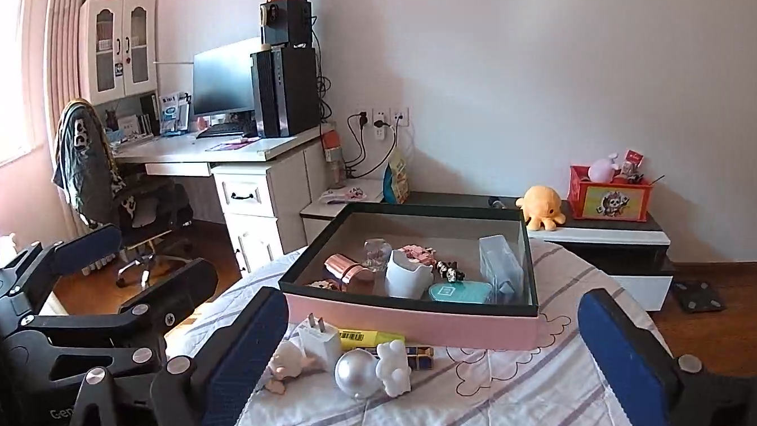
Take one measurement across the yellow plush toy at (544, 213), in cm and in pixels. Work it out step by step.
Physical span ≈ 18.2 cm
Edges: (531, 187), (552, 230)
Apparent span = √((552 - 531)² + (230 - 187)²) = 48 px
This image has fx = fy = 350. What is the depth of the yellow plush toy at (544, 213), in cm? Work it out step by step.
Distance = focal length × physical span / apparent span = 350 × 18.2 / 48 = 132.7 cm
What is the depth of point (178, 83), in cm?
175.2
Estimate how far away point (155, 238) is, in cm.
141.1
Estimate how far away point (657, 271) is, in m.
1.13
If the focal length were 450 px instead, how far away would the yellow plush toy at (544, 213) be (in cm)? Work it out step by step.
Distance = focal length × physical span / apparent span = 450 × 18.2 / 48 = 170.6 cm
